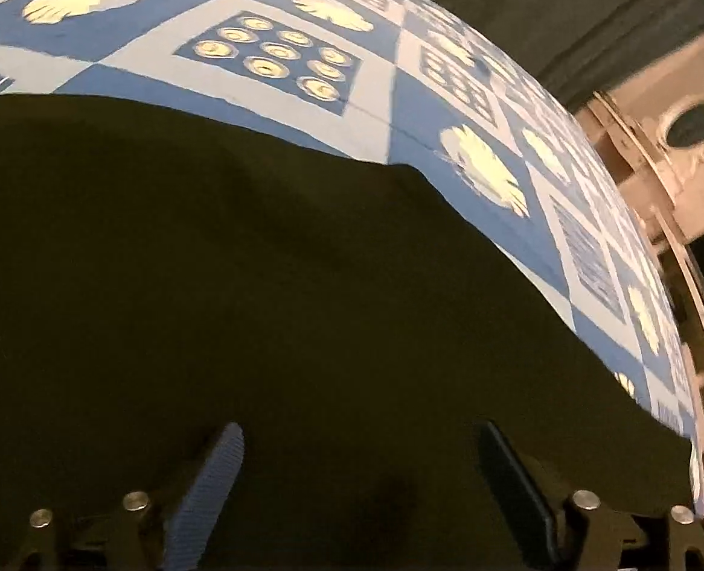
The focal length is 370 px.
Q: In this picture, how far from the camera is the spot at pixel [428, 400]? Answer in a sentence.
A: The photo places the spot at pixel [428, 400] at a depth of 16.1cm.
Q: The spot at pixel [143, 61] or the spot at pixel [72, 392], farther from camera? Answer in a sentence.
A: Comparing the spot at pixel [143, 61] with the spot at pixel [72, 392], the object at greater depth is the spot at pixel [143, 61].
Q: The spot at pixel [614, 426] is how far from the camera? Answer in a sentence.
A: From where the picture was taken, the spot at pixel [614, 426] is about 23.8cm away.
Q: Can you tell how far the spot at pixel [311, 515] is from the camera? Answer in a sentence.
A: Looking through the camera, the spot at pixel [311, 515] is about 11.1cm away.
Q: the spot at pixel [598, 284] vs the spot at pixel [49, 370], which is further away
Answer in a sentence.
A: Of the two, the spot at pixel [598, 284] and the spot at pixel [49, 370], the farther is the spot at pixel [598, 284].
